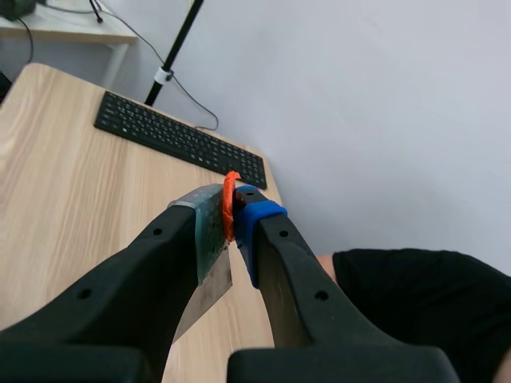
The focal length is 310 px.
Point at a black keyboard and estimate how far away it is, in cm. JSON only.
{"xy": [121, 117], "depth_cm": 64.0}
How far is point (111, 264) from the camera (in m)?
0.071
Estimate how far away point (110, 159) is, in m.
0.567
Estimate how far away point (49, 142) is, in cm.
51.1
